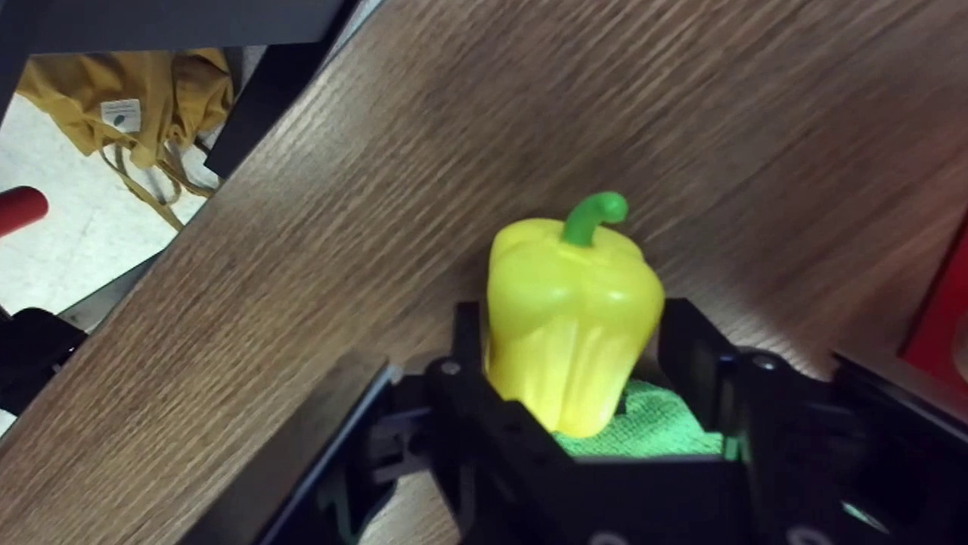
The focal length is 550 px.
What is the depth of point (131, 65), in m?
0.707
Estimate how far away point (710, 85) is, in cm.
15.2
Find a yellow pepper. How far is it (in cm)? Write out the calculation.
Pixel: (570, 319)
Edge pixels: (569, 436), (579, 206)
Apparent size = √((579 - 569)² + (436 - 206)²) = 230 px
Actual size ≈ 6.7 cm
Depth = focal length × actual size / apparent size = 550 × 6.7 / 230 = 16.0 cm
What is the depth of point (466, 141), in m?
0.159
